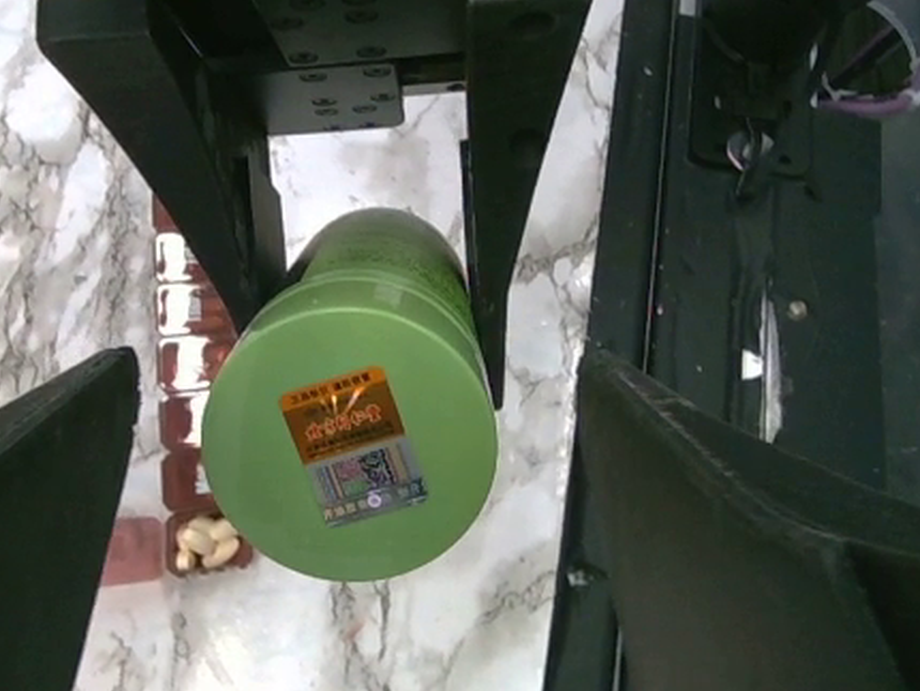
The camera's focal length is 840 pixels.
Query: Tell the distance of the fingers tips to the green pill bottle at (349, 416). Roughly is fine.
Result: 13mm
